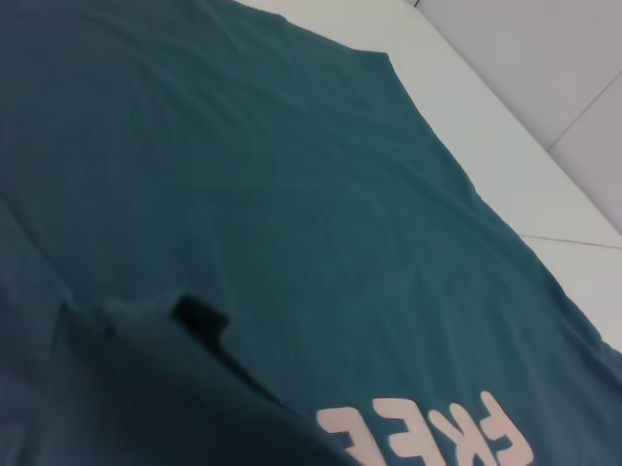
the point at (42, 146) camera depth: 0.319 m
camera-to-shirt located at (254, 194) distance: 0.394 m
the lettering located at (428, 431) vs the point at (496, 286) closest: The lettering located at (428, 431)
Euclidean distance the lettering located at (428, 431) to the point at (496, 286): 0.195 m
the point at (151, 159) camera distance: 0.361 m
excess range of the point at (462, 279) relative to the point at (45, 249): 0.190 m
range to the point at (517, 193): 0.683 m
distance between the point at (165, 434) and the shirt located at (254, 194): 0.190 m
